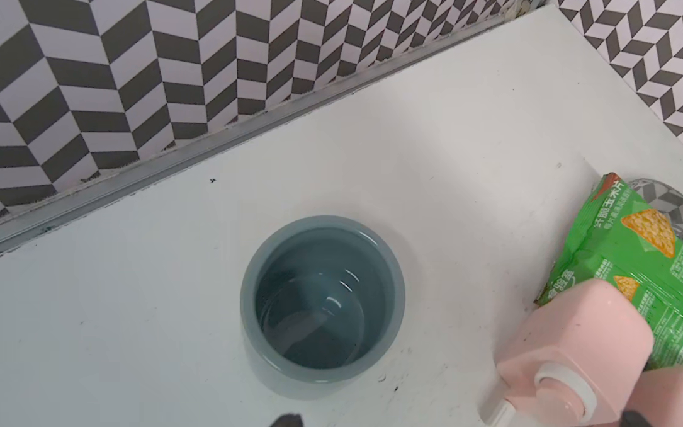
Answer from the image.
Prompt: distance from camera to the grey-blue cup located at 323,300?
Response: 27.9 cm.

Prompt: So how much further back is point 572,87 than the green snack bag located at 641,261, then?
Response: 16.4 cm.

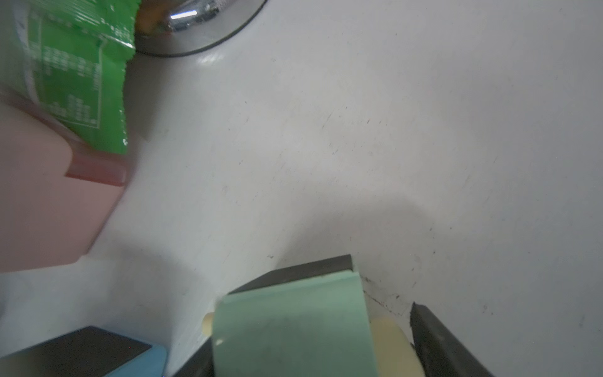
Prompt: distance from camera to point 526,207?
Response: 13.0 cm.

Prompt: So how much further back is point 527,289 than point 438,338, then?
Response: 4.9 cm.

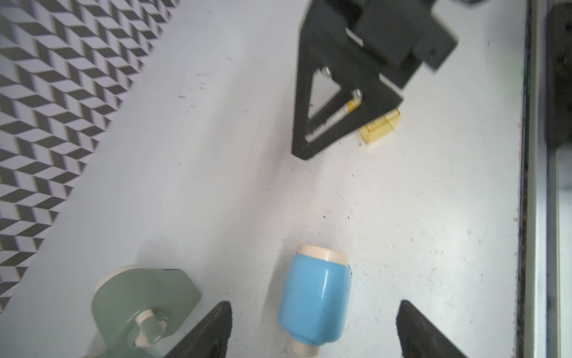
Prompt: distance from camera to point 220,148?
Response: 33.5 cm.

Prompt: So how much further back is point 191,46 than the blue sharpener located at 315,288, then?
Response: 29.7 cm.

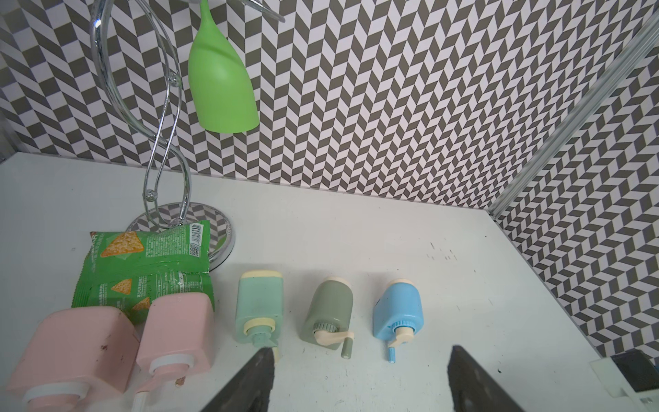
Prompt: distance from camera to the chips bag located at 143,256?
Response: 28.8 cm.

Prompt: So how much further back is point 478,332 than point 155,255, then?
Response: 16.6 cm.

